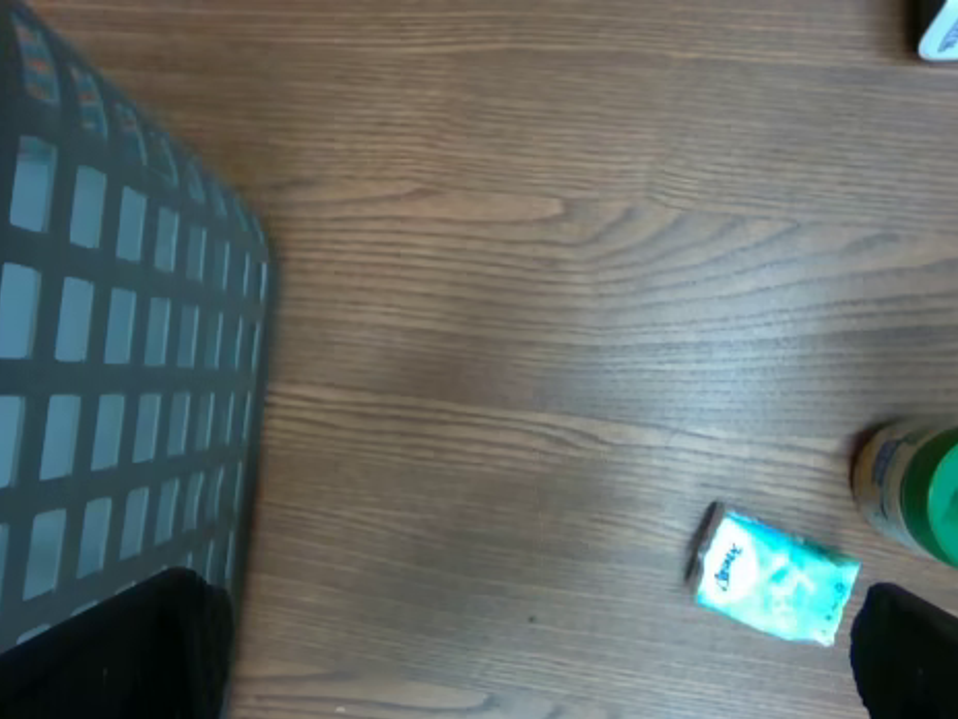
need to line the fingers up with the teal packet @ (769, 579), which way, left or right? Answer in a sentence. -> To reach the teal packet @ (769, 579), the hand has to go right.
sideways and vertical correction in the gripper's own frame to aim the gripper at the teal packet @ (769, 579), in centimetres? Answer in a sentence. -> It's 12.0 cm to the right and 17.3 cm down in the gripper's frame.
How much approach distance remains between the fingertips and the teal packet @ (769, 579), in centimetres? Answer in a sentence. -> Moving straight along its axis, the tool tip reaches the level of the teal packet @ (769, 579) after 19.1 cm.
